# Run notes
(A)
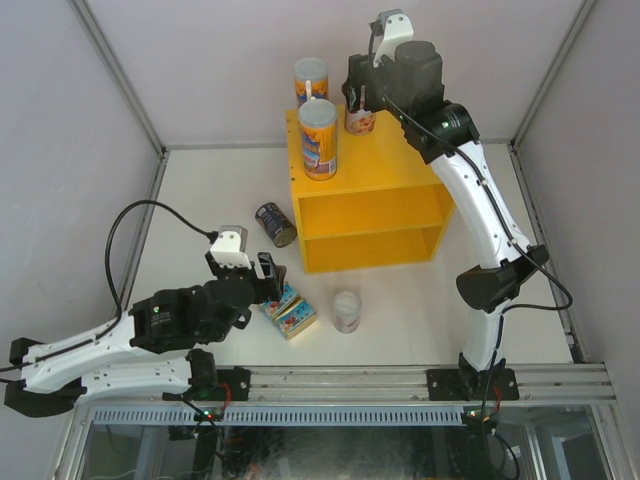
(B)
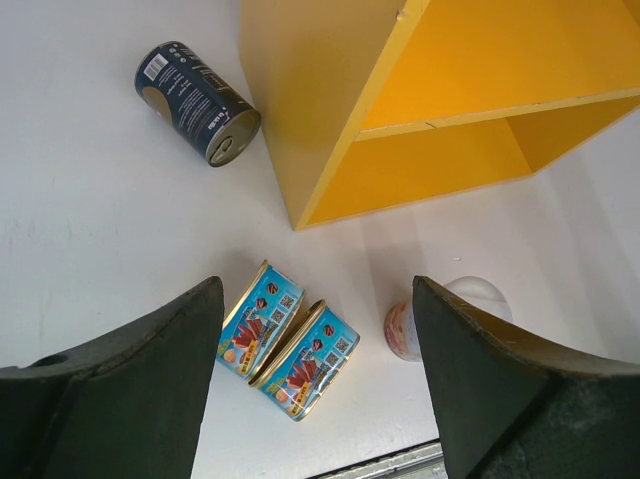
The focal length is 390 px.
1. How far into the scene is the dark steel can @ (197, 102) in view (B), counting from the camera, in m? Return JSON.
{"estimate_m": 0.367}
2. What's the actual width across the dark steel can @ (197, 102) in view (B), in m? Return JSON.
{"estimate_m": 0.066}
